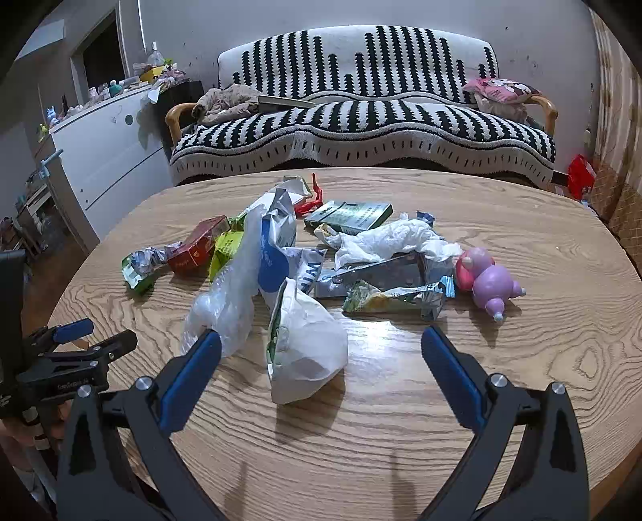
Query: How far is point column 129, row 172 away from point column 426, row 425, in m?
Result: 1.587 meters.
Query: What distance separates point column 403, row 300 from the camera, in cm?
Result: 20.5 centimeters.
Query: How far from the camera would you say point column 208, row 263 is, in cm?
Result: 29.4 centimeters.
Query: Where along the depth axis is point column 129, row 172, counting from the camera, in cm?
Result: 100.2 centimeters.
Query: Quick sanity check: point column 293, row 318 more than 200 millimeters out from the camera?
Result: No.
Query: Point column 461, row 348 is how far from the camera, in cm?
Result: 17.9 centimeters.
